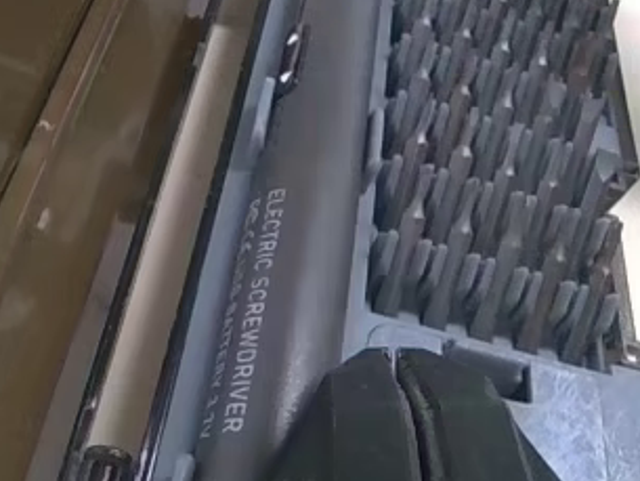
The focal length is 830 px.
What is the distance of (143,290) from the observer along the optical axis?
12.3 centimetres

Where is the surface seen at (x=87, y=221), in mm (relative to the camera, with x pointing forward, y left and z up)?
(139, 39, 3)

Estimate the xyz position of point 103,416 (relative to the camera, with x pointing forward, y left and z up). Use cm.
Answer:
(10.8, 2.8, -2.3)

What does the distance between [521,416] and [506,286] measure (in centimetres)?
2.1

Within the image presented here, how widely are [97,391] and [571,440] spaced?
0.066 m

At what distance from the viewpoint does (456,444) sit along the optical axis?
0.231 feet

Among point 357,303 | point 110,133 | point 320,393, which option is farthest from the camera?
point 110,133

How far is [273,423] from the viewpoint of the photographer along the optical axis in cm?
9.7

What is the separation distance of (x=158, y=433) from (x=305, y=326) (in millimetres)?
23

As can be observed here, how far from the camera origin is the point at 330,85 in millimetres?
140

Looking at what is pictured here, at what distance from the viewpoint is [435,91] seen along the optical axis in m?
0.154

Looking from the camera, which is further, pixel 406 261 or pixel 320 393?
pixel 406 261

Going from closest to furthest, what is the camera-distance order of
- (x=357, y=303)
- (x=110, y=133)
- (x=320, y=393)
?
1. (x=320, y=393)
2. (x=357, y=303)
3. (x=110, y=133)

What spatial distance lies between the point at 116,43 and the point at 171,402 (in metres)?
0.089

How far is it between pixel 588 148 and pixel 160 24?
0.088 meters

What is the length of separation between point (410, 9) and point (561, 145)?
0.146 ft

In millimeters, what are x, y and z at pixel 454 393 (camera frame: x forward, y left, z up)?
(81, -13, -15)

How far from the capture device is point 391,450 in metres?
0.071

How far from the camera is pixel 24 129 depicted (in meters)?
0.147

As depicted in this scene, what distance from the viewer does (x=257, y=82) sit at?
5.72 inches

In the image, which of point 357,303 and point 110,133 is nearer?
point 357,303

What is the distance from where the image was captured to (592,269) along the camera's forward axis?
5.32 inches
